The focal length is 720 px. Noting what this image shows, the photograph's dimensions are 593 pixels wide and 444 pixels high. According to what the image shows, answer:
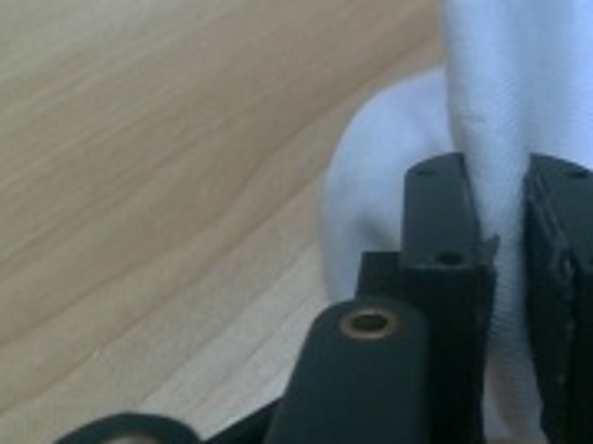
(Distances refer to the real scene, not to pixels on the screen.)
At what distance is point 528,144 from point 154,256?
0.267 feet

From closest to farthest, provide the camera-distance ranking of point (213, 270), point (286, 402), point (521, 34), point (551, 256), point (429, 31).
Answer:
point (286, 402)
point (551, 256)
point (521, 34)
point (213, 270)
point (429, 31)

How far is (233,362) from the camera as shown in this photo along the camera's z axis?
0.144 meters

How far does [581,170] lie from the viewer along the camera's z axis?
99 millimetres

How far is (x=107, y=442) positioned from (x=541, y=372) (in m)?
0.052

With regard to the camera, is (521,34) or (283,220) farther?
(283,220)

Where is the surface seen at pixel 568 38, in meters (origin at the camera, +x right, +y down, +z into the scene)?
(0.052, -0.036, 0.132)

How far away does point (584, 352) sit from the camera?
3.05 inches

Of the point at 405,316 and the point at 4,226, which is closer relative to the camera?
the point at 405,316

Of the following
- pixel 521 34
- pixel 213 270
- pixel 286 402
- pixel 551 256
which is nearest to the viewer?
pixel 286 402

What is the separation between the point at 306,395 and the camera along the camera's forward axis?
2.61 inches

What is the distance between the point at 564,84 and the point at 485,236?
49 mm

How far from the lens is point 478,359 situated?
81 millimetres

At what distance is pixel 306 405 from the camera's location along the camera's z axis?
65 millimetres

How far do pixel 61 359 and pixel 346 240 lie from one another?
0.059m

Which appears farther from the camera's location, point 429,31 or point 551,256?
point 429,31

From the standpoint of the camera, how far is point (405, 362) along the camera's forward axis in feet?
0.227

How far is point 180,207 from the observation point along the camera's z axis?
16.1 centimetres

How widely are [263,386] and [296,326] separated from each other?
0.013 m

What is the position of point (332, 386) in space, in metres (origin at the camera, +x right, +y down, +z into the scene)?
(0.004, 0.015, 0.067)

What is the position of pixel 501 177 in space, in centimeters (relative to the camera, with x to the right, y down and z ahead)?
(3.1, -0.7, 10.5)

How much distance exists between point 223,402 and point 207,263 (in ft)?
0.096

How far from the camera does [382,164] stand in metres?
0.151
